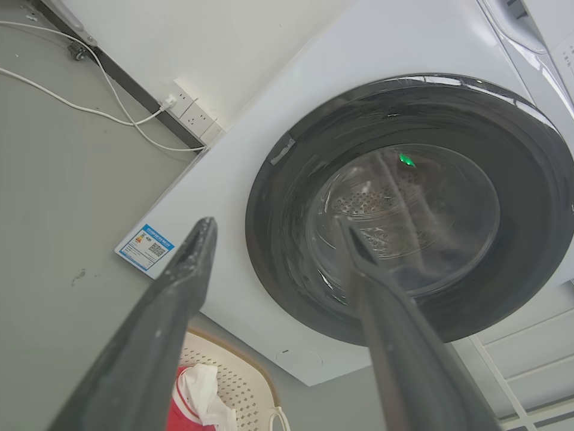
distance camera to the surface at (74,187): 66 centimeters
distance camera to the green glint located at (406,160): 44 centimeters
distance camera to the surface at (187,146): 111 centimeters
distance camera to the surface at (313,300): 56 centimeters
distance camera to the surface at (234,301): 65 centimeters
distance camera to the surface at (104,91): 94 centimeters
